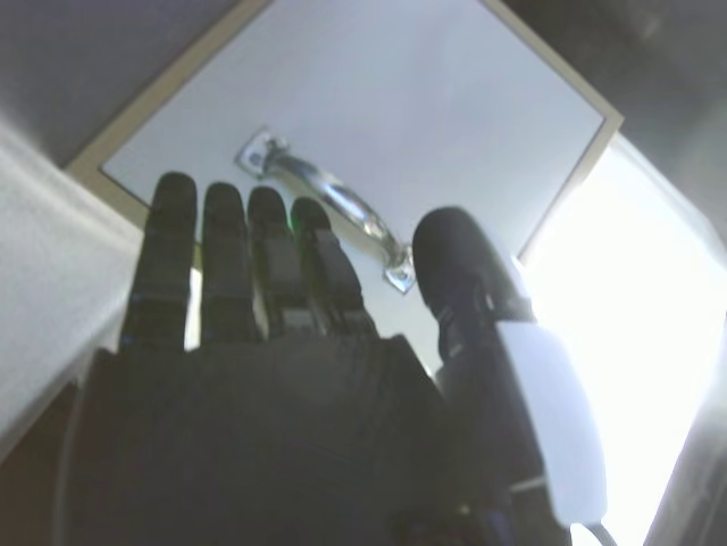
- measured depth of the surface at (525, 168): 0.264 m
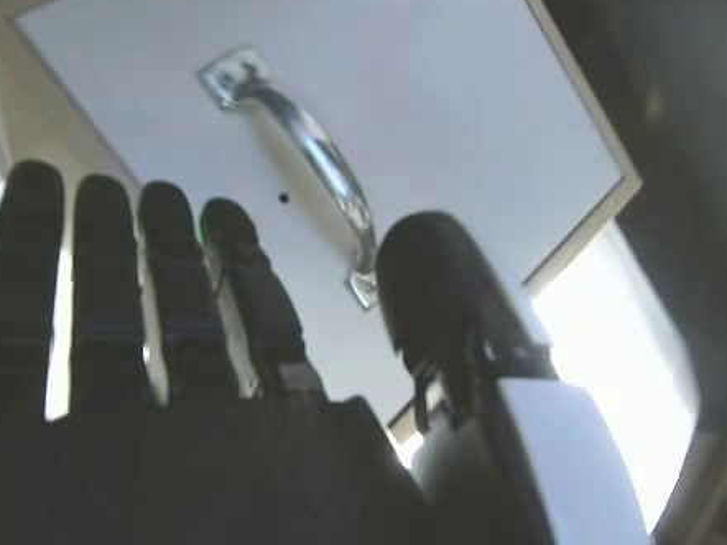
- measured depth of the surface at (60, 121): 0.207 m
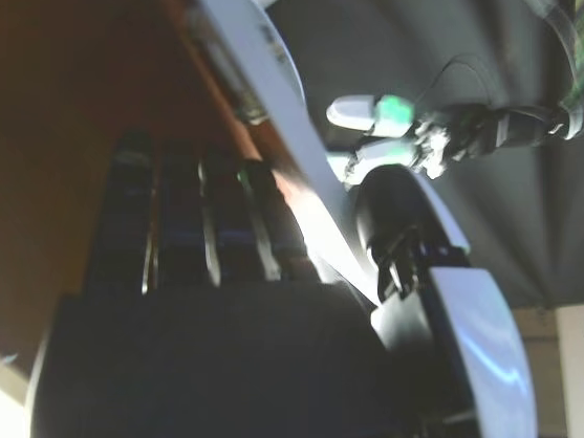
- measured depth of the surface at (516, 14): 0.581 m
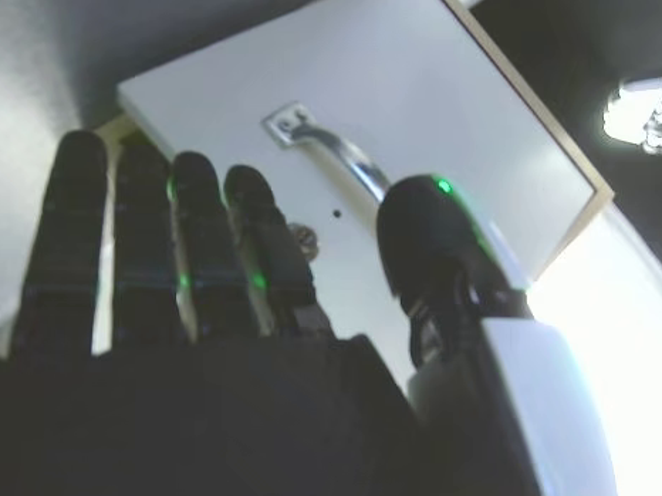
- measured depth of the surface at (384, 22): 0.343 m
